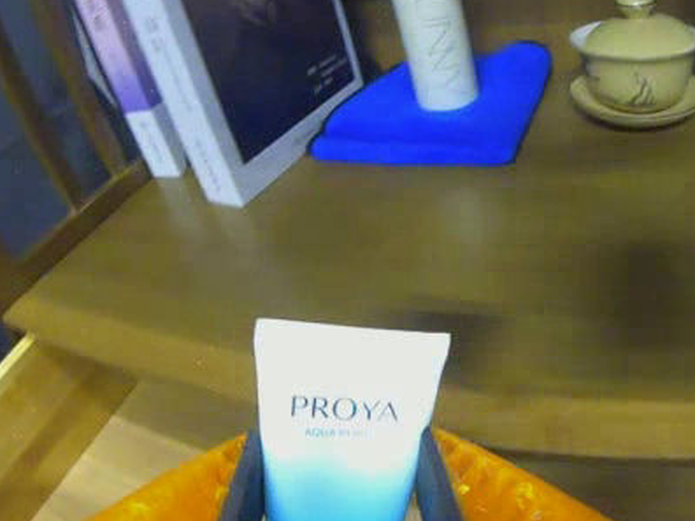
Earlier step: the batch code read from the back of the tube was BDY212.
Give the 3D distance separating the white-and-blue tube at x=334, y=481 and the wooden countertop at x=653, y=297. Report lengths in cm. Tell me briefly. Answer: Around 16.5 cm, point to point.
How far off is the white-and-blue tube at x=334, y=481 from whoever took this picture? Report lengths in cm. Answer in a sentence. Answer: It's 13.2 cm away.
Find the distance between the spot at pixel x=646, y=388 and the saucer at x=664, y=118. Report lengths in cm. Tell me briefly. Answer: Around 20.9 cm.
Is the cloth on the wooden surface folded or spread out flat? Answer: The cloth is folded.
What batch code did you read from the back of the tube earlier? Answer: BDY212
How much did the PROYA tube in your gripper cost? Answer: I can't tell its price from the photo.
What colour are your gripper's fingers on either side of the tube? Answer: Orange and dark grey.
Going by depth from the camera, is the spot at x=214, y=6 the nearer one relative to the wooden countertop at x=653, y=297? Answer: No.
